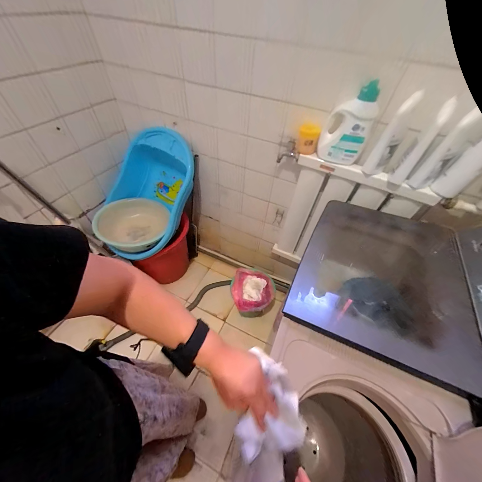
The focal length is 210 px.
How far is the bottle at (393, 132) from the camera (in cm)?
65.7
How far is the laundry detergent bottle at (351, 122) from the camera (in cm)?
68.5
